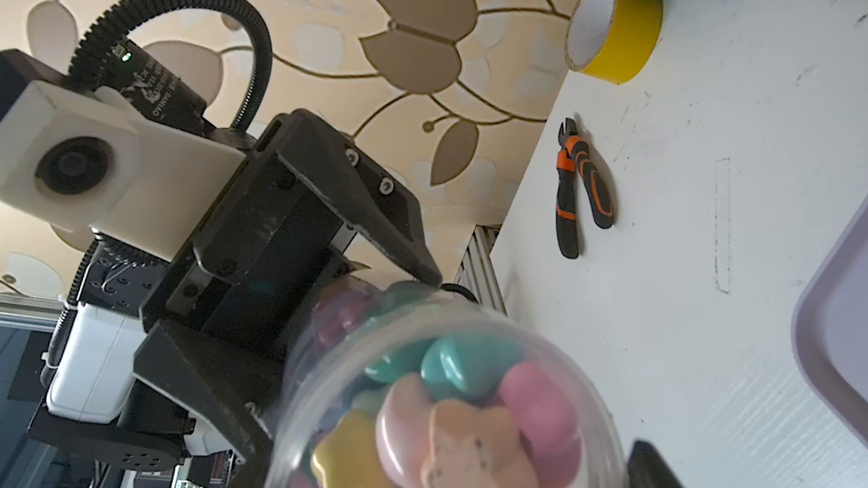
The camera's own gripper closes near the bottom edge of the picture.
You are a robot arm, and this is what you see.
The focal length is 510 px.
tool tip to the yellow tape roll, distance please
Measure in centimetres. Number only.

43.5

